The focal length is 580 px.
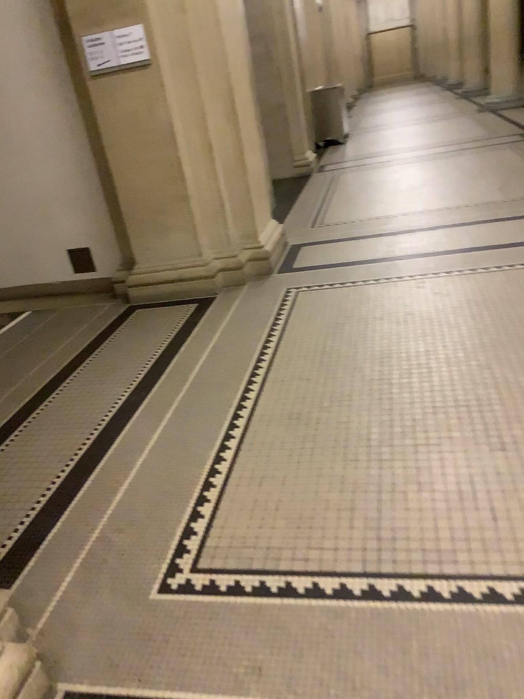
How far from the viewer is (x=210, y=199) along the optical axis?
4301 mm

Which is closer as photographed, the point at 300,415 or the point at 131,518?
the point at 131,518

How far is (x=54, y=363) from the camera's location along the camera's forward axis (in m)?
3.63

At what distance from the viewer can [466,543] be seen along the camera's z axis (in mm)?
1750

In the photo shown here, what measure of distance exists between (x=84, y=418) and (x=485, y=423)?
1.87m

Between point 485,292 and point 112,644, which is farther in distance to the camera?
point 485,292

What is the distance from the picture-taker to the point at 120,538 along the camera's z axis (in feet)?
6.66

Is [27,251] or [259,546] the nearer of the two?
[259,546]

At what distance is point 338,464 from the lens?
220cm

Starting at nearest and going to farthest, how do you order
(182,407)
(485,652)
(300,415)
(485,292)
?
(485,652) → (300,415) → (182,407) → (485,292)

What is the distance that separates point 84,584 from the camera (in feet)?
6.10

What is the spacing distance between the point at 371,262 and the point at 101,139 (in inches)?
85.0

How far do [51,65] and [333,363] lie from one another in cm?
306

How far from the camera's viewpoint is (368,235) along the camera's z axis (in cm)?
489

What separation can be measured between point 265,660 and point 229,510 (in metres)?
0.62

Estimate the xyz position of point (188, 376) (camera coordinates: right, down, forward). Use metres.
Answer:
(-0.39, 0.19, 3.10)

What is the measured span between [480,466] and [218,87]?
3196 millimetres

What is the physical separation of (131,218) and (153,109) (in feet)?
2.61

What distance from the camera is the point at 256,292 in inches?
164

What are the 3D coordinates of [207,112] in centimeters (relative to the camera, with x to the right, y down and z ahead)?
(-37, -162, 406)

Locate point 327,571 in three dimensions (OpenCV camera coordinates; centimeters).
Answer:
(20, 69, 175)

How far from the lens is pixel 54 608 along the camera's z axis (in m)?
1.79

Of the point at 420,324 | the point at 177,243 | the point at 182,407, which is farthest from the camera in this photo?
the point at 177,243
